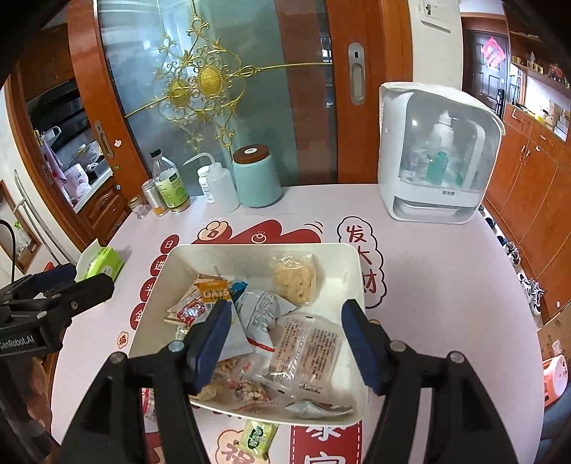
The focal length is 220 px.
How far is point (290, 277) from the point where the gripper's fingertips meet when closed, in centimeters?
19.2

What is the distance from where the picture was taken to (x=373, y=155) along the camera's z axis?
513 mm

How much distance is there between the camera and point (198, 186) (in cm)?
62.5

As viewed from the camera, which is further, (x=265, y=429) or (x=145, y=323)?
(x=145, y=323)

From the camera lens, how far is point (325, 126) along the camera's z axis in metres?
0.490

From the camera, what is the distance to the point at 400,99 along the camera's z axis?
10.63 inches

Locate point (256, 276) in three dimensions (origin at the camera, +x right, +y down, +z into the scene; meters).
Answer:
(-0.053, 0.055, 0.385)

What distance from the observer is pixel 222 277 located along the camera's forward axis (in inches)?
15.74

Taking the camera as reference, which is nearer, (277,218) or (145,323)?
(145,323)

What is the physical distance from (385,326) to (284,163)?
488mm

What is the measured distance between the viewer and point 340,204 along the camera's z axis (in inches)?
20.06

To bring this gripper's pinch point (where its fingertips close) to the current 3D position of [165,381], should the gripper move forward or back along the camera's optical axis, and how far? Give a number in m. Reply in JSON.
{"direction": "back", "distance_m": 0.075}

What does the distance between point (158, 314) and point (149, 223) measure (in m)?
0.391

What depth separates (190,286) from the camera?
15.23 inches

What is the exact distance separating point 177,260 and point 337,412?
346 mm

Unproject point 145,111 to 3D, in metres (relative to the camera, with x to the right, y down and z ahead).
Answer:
(-0.409, -0.389, 0.444)

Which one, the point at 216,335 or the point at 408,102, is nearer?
the point at 216,335

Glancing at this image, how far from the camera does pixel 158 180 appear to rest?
0.502 m

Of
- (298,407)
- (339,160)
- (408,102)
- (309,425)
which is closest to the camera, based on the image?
(309,425)

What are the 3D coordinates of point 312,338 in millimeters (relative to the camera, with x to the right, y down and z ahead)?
(34, 121, 265)

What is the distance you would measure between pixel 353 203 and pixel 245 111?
0.357 meters

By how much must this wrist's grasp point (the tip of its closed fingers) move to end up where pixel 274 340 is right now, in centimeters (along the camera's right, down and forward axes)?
(-1.6, 9.2, 14.6)

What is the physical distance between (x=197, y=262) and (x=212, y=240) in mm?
111

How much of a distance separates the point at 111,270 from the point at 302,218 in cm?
50.1

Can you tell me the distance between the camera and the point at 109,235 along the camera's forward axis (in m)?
1.150

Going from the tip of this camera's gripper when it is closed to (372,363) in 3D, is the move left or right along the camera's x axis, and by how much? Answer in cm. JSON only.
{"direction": "right", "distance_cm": 3.1}

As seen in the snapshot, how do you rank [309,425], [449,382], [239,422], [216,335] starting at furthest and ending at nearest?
[239,422] → [309,425] → [216,335] → [449,382]
